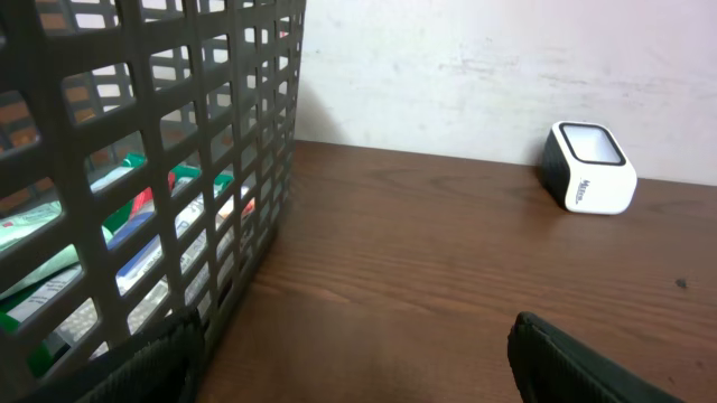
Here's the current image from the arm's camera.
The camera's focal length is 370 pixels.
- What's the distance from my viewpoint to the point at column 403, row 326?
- The depth is 12.0 in.
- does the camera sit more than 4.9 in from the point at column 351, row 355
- yes
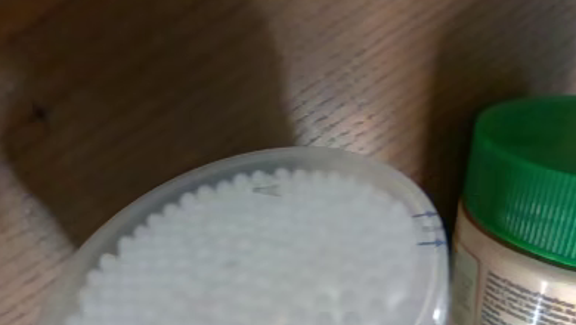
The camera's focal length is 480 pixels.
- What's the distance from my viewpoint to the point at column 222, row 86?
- The depth is 4.7 in.
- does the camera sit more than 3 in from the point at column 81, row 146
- yes
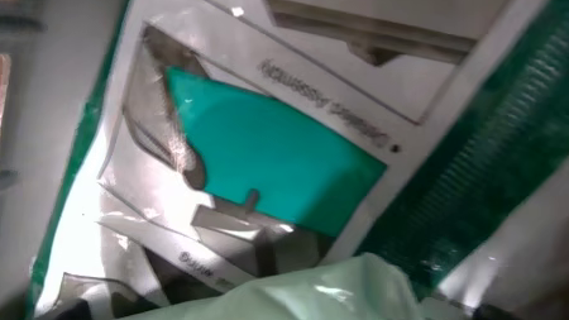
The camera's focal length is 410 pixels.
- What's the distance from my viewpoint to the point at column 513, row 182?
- The depth is 2.9 in.
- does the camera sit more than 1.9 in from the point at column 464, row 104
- yes
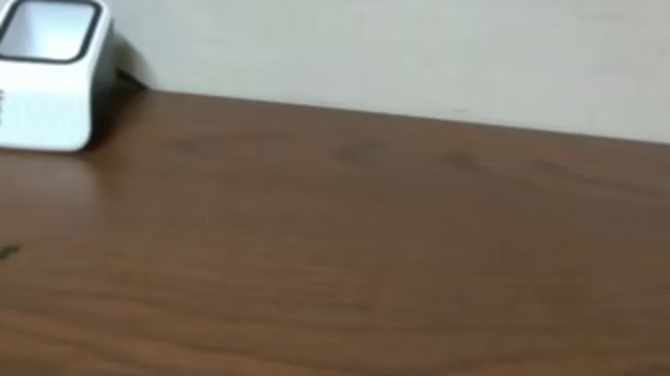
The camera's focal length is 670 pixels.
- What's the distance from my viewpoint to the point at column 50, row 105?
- The depth is 18.6 in.
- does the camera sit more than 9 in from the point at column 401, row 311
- yes
